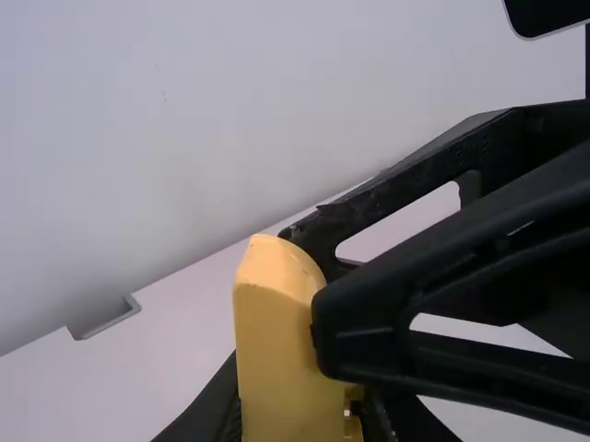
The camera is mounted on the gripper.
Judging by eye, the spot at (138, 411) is 29.4 cm from the camera.
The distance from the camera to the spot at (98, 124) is 33.3 cm.
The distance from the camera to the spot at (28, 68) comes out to 28.1 cm.
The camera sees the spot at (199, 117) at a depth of 40.5 cm.
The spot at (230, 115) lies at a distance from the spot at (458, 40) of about 54.7 cm.
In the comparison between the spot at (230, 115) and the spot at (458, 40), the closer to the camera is the spot at (230, 115).
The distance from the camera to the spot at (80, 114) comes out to 32.0 cm.
